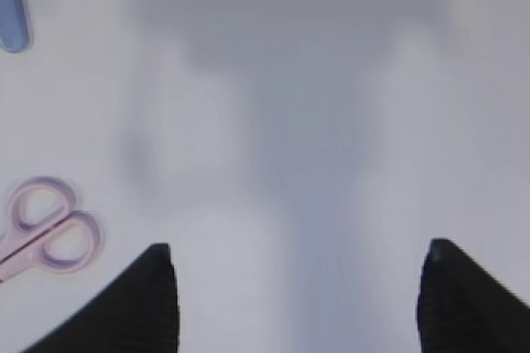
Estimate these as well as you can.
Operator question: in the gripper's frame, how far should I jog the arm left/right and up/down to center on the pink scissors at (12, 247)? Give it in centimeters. Left by 14.9 cm / down by 10.5 cm.
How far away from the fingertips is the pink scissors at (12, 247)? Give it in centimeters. 24.0 cm.
